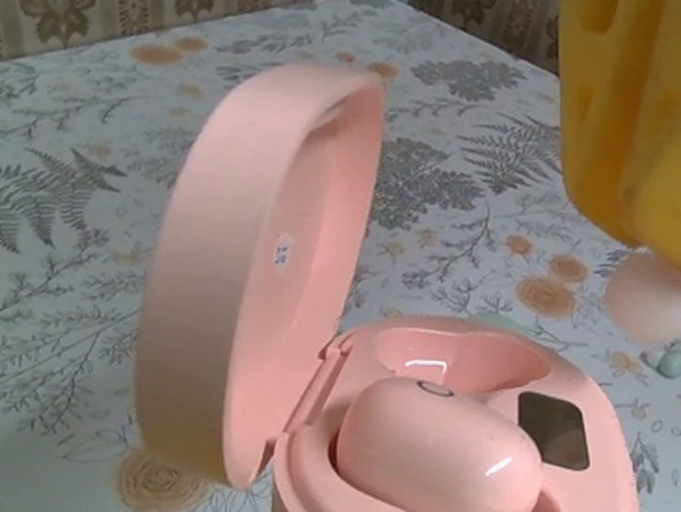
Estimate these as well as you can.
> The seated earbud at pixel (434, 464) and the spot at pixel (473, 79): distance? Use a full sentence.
From the seated earbud at pixel (434, 464) to the spot at pixel (473, 79) it is 70 centimeters.
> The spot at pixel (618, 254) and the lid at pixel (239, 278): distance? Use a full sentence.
From the spot at pixel (618, 254) to the lid at pixel (239, 278) it is 51 centimeters.
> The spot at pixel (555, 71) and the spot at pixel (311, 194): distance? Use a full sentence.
From the spot at pixel (555, 71) to the spot at pixel (311, 194) it is 83 centimeters.
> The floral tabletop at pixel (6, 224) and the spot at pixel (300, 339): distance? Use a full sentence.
From the floral tabletop at pixel (6, 224) to the spot at pixel (300, 339) it is 41 centimeters.
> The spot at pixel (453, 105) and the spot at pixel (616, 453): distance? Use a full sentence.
From the spot at pixel (453, 105) to the spot at pixel (616, 453) it is 62 centimeters.
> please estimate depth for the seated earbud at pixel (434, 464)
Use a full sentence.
In this image, the depth of the seated earbud at pixel (434, 464) is roughly 7 centimeters.
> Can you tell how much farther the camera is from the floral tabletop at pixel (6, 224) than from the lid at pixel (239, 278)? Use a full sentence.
Along the optical axis, the floral tabletop at pixel (6, 224) is offset behind the lid at pixel (239, 278) by 40 centimeters.
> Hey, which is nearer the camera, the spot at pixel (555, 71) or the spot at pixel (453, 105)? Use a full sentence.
Of the spot at pixel (555, 71) and the spot at pixel (453, 105), the one in front from the camera's view is the spot at pixel (453, 105).
